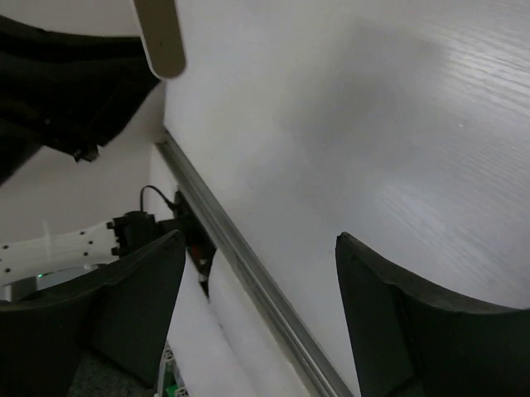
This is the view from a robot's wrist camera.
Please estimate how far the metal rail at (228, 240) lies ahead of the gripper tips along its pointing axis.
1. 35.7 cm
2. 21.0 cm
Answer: 2
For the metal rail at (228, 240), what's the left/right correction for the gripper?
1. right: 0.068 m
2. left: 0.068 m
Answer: 2
